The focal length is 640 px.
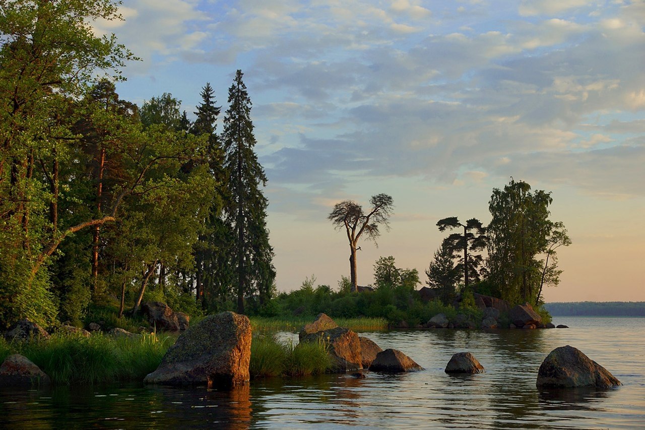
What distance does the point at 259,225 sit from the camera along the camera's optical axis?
63062 mm

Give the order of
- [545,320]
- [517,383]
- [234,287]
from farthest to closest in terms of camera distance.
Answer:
[545,320] → [234,287] → [517,383]

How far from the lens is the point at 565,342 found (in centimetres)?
4022

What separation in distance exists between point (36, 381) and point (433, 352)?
19197 millimetres

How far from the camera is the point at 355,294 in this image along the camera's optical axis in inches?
2783

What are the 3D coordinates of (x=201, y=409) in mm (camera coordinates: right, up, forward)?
(-2385, -3834, 12648)

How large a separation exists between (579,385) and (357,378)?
6300 mm

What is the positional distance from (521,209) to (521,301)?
35.8 ft

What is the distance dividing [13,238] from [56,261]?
639 inches

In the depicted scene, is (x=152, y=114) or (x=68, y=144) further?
(x=152, y=114)

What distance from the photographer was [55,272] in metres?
41.9

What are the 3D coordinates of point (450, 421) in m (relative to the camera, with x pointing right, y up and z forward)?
(2.27, -3.66, 11.34)

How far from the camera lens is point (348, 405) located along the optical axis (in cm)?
1345

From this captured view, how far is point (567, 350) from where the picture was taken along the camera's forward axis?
57.8 feet

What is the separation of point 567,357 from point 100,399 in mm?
12118

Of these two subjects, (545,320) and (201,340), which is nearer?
(201,340)

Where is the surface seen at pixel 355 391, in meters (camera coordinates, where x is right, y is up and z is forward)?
(0.83, -4.44, 16.12)

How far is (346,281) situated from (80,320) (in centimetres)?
3977

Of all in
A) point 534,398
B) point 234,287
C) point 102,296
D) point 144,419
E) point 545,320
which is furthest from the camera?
point 545,320

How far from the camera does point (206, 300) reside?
61.2 meters

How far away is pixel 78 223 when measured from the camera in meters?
45.5

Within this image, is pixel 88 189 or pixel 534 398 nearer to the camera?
pixel 534 398

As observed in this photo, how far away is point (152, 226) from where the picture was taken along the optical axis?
4872 centimetres
